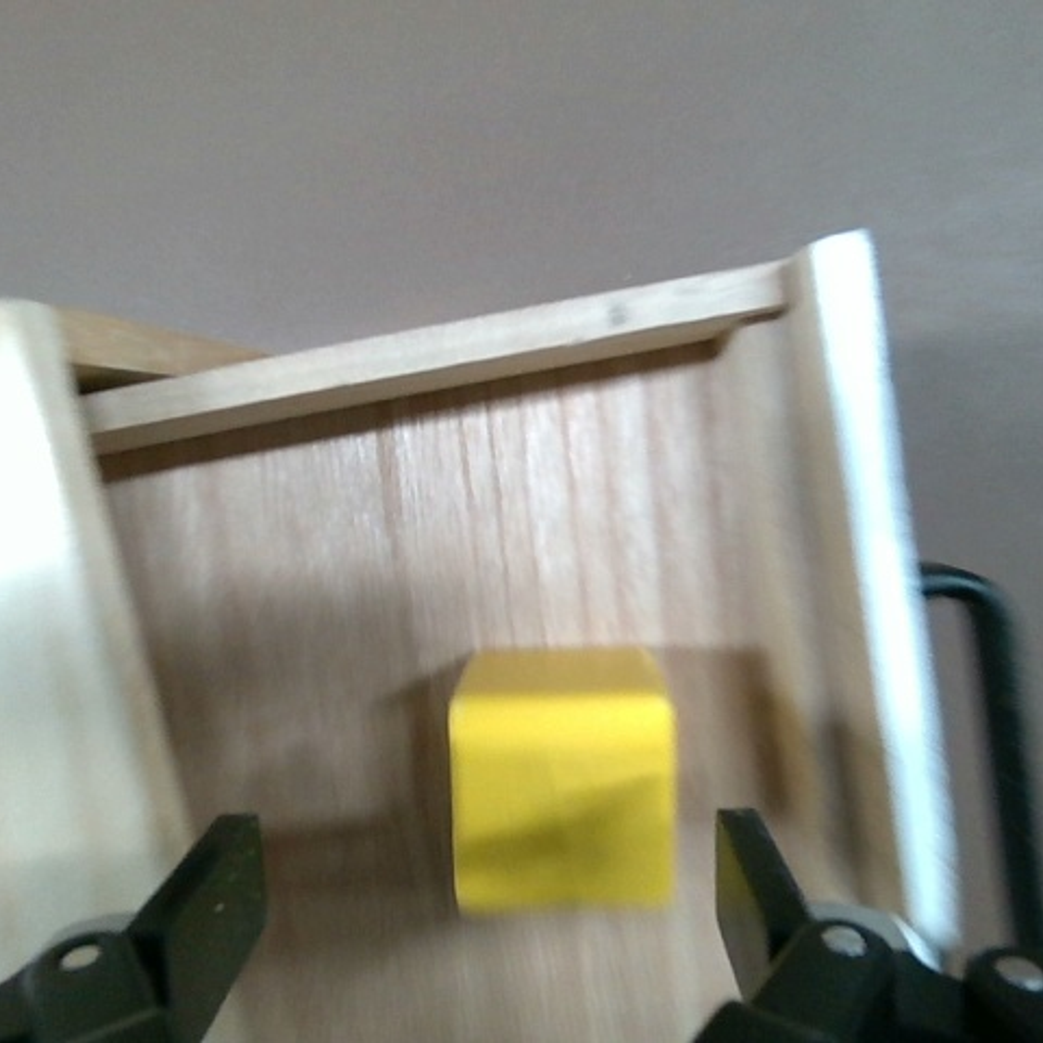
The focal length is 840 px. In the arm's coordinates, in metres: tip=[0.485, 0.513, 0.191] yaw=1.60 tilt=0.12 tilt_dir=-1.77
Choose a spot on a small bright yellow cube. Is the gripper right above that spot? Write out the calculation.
Small bright yellow cube: at (561, 733)
Where the gripper would land: (495, 814)
Error right in the picture ≈ 0.013 m
Error up in the picture ≈ 0.017 m
Picture right, in the arm's axes = (cos(yaw), sin(yaw)) = (cos(1.60), sin(1.60)) = (-0.029, 1.000)
Picture up, in the arm's axes = (-sin(yaw), cos(yaw)) = (-1.000, -0.029)
Move = error right × picture right + error up × picture up = 0.013 × (-0.029, 1.000) + 0.017 × (-1.000, -0.029) = (-0.017, 0.013) m
New position = tip + move = (0.485, 0.513) + (-0.017, 0.013) = (0.468, 0.526) m
Length of the move = √((-0.017)² + 0.013²) = 0.021 m
Lined up (within 0.02 m)? 0.021 ≥ 0.02, so no
